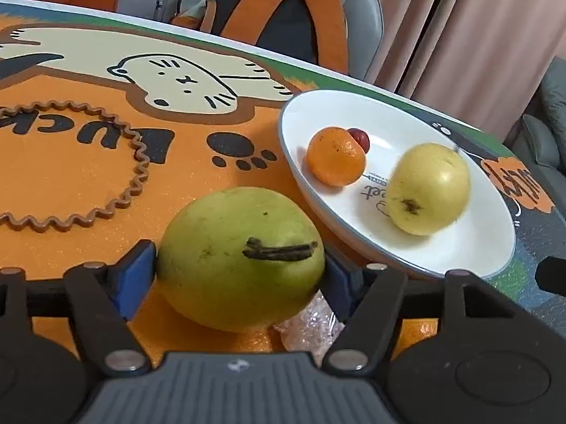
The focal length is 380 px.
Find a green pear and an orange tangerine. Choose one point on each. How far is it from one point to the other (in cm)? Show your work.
Green pear: at (239, 257), depth ≈ 11.9 cm
Orange tangerine: at (335, 156), depth ≈ 24.8 cm
Difference in the image plane ≈ 7.3 cm
Depth difference = 24.8 - 11.9 = 12.9 cm
Distance = √(difference in the image plane² + depth difference²) = √(7.3² + 12.9²) = 14.8 cm
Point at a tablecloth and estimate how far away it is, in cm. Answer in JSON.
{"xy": [35, 186], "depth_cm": 20.1}
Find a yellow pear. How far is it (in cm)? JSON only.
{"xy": [429, 187], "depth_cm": 21.5}
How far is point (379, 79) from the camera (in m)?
1.59
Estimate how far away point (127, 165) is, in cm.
23.8
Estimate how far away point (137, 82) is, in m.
0.33
